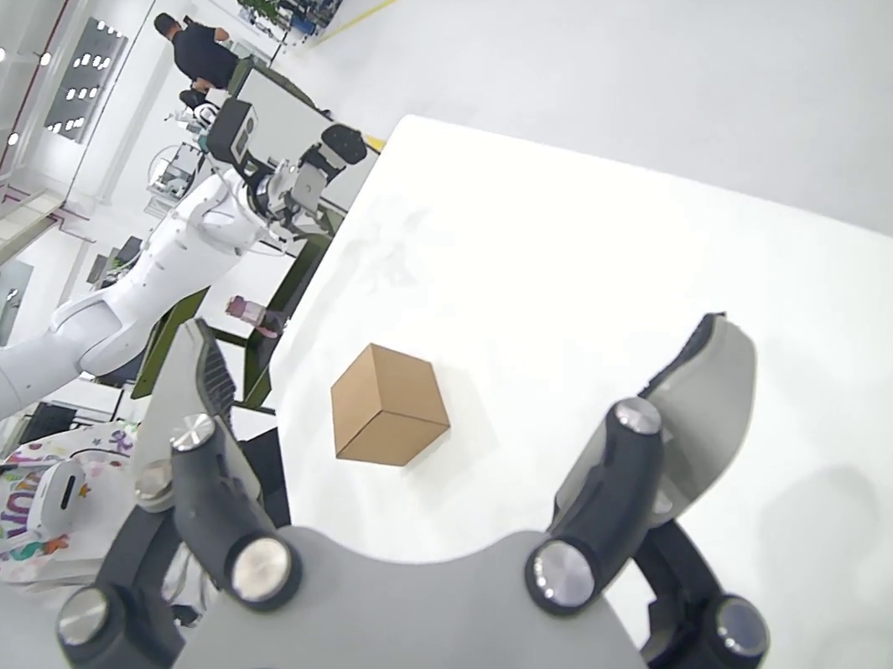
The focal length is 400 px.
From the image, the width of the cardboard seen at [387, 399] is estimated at 11.3 cm.
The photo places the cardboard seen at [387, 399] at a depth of 36.6 cm.
